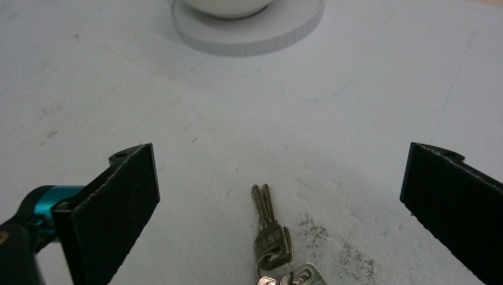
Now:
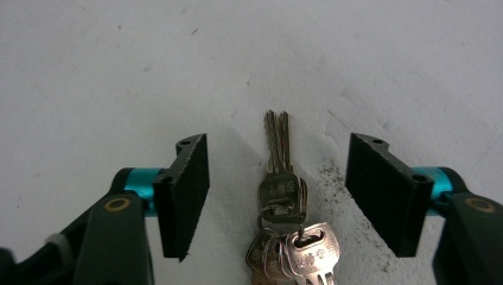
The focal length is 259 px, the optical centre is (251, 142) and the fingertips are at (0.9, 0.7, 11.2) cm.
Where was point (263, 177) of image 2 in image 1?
[256, 235]
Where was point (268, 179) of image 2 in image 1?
[260, 235]
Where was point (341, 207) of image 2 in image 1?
[321, 250]
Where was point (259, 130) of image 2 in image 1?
[248, 201]
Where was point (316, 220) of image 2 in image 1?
[303, 263]
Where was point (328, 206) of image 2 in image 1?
[310, 251]
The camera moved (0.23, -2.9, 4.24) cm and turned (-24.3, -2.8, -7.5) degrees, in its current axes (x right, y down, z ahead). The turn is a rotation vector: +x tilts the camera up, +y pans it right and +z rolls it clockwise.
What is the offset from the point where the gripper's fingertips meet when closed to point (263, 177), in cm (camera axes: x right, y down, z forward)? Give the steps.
In image 1: (256, 235)
Lens distortion: small
Without the rotation = (256, 235) rotated by (24.3, 2.8, 7.5) degrees = (264, 122)
Disparity in y = 122 − 177 = -55 px
Pixels from centre = 122 − 142 = -20 px
Depth = (focal length × move down − pixels from centre × move ahead) ÷ disparity = (259 × (-2.9) − (-20) × 4.24) ÷ (-55) = (-751.1 − (-84.8)) ÷ (-55) = -666.3 ÷ (-55) = 12.1 cm
Right of the camera = (x − centre x) × depth ÷ focal length = (263 − 251) × 12.1 ÷ 259 = 0.6 cm
Down from the camera = (y − centre y) × depth ÷ focal length = (177 − 142) × 12.1 ÷ 259 = 1.6 cm
Offset = (right, down, depth) − fingertips = (0.6, 1.6, 12.1) − (0.9, 0.7, 11.2) = (-0.3, 0.9, 0.9) cm
Would the fingertips close on that exact spot? maybe
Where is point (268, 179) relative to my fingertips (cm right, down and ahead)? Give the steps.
In image 1: (260, 235)
Lens distortion: small
Without the rotation = (260, 235) rotated by (24.3, 2.8, 7.5) degrees = (267, 123)
Disparity in y = 123 − 179 = -56 px
Pixels from centre = 123 − 142 = -19 px
Depth = (focal length × move down − pixels from centre × move ahead) ÷ disparity = (259 × (-2.9) − (-19) × 4.24) ÷ (-56) = (-751.1 − (-80.56)) ÷ (-56) = -670.54 ÷ (-56) = 12.0 cm
Right of the camera = (x − centre x) × depth ÷ focal length = (268 − 251) × 12.0 ÷ 259 = 0.8 cm
Down from the camera = (y − centre y) × depth ÷ focal length = (179 − 142) × 12.0 ÷ 259 = 1.7 cm
Offset = (right, down, depth) − fingertips = (0.8, 1.7, 12.0) − (0.9, 0.7, 11.2) = (-0.1, 1.0, 0.8) cm
Would the fingertips close on that exact spot? maybe
